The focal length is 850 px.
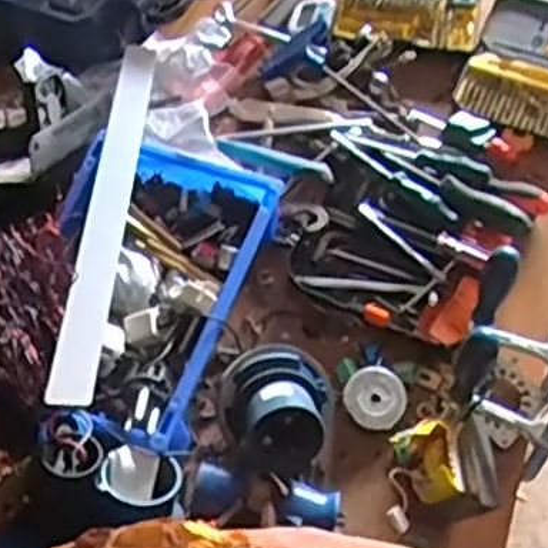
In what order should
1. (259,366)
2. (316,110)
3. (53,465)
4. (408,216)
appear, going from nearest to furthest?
(53,465)
(259,366)
(408,216)
(316,110)

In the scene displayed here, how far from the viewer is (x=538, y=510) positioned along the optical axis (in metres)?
1.531

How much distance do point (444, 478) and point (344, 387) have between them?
151mm

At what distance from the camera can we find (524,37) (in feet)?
3.683

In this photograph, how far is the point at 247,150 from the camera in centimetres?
101.6

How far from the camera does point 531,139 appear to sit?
3.446 ft

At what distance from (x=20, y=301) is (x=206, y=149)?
0.267 m

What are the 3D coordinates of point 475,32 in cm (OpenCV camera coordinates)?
(27.3, -32.7, 112.1)

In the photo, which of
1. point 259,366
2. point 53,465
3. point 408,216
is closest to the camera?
point 53,465

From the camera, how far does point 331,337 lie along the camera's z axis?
933 mm

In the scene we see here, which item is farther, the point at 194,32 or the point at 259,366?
the point at 194,32

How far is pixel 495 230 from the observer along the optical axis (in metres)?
0.945

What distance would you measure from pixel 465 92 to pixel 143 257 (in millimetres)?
478

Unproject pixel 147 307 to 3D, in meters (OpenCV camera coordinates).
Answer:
(-0.128, 0.034, 0.866)

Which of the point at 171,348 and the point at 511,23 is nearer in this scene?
the point at 171,348

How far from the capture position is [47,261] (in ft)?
2.752

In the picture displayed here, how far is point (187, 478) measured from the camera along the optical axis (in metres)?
0.848

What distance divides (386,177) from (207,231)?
239mm

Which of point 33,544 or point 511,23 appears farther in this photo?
point 511,23

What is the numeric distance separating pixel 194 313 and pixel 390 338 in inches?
8.39

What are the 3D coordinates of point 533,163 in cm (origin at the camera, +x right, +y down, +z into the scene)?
(32.0, -13.7, 102.7)

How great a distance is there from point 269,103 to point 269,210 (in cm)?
21.9

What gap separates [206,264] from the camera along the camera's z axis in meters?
0.901
